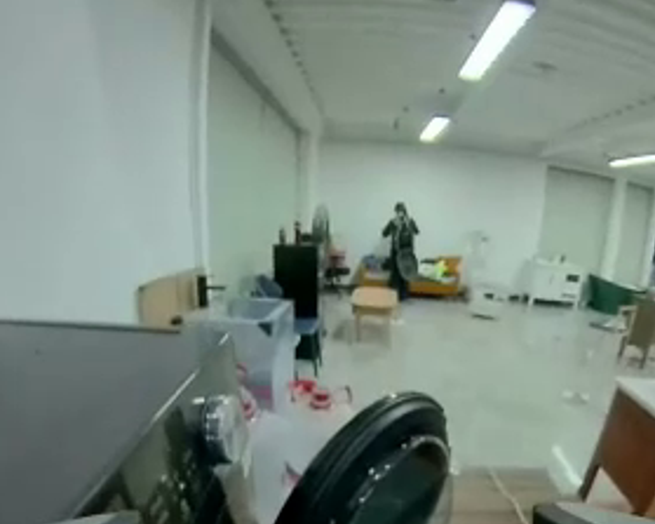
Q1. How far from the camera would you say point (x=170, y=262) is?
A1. 1.72 meters

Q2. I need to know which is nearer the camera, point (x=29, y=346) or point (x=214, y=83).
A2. Point (x=29, y=346)

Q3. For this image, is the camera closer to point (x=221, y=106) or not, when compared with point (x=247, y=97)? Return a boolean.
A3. True

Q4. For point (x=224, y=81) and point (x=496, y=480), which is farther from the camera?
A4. Point (x=224, y=81)

